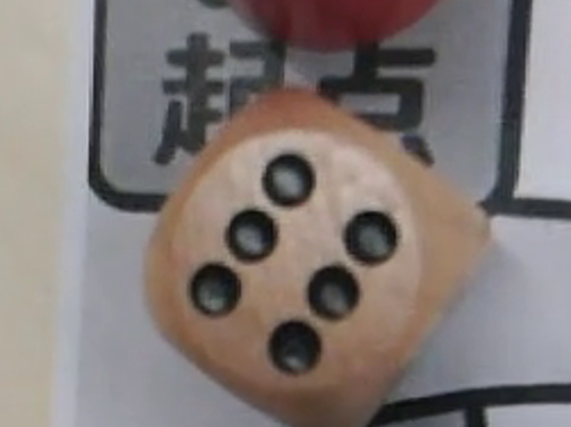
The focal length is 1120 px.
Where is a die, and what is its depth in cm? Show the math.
Position in the image: (310, 253)
Endpoints: (218, 383), (390, 134)
Span in the image = √((390 - 218)² + (383 - 134)²) = 303 px
Real span ≈ 3.0 cm
Distance from the camera = focal length × real span / span in the image = 1120 × 3.0 / 303 = 11.1 cm
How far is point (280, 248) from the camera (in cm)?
11.1
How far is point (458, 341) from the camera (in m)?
0.137
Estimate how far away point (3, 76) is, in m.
0.148
